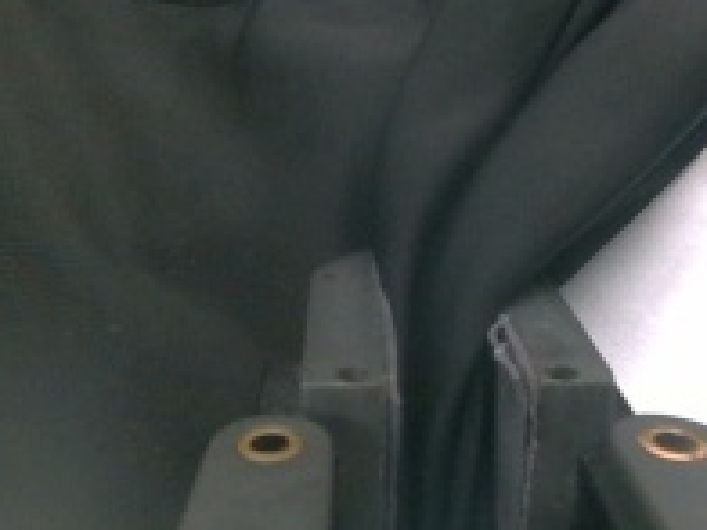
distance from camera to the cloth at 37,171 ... 16.3 cm
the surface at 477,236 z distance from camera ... 10.1 cm
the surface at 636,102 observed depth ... 11.0 cm
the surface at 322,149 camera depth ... 14.6 cm
